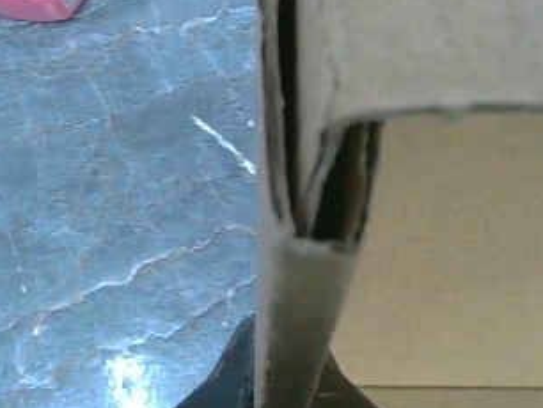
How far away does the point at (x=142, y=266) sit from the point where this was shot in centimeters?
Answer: 22.8cm or so.
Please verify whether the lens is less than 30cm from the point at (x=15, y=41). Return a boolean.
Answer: true
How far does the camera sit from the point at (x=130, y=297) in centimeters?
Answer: That's 22.6cm.
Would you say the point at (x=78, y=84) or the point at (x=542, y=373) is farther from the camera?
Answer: The point at (x=78, y=84), it's more distant.
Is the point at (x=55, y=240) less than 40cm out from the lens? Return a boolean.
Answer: true
